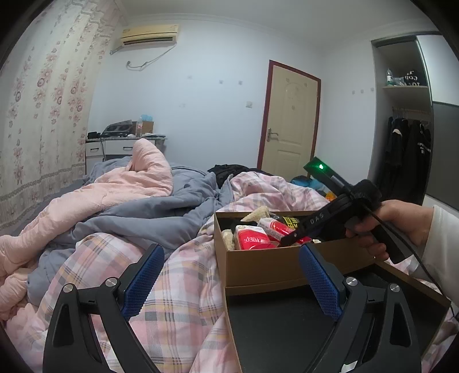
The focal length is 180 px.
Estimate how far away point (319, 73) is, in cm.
208.4
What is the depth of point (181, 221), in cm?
37.5
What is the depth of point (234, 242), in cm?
28.1
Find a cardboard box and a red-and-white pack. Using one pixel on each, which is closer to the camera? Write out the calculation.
Cardboard box: at (278, 324), depth ≈ 16.7 cm
Red-and-white pack: at (251, 237), depth ≈ 26.3 cm
Depths: 16.7 < 26.3
Closer to the camera: cardboard box
